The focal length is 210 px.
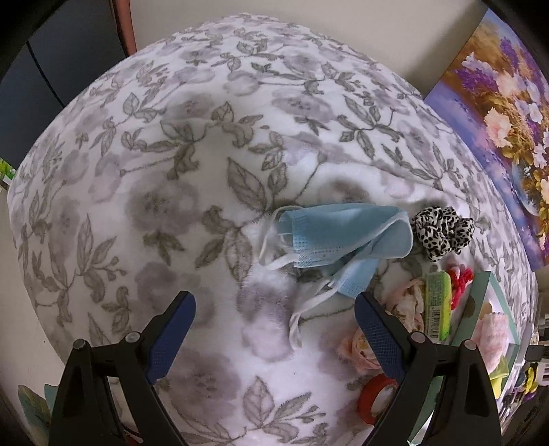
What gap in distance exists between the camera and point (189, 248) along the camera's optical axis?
15.7 cm

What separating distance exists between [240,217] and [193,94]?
0.175m

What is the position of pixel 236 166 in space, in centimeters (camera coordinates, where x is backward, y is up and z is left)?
(-17.9, 6.2, 3.3)

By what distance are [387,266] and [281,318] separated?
108mm

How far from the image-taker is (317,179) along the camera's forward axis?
0.606 ft

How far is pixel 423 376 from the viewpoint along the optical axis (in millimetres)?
44

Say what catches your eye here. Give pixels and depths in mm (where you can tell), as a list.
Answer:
- floral cloth (178,165): 173 mm
- black-and-white spotted scrunchie (443,233)
- blue face masks (336,237): 143 mm

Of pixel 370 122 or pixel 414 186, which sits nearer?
pixel 414 186

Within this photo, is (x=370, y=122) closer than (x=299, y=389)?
No

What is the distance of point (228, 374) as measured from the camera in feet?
0.445

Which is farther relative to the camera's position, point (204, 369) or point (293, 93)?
point (293, 93)

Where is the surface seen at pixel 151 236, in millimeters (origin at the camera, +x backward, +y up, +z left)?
(-155, -1, 102)

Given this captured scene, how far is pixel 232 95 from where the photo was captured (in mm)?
205

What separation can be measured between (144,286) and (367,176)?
221 millimetres

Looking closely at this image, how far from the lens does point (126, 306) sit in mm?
137

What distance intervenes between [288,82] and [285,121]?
8.2cm

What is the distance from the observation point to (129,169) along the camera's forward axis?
167mm

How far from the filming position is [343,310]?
159 millimetres
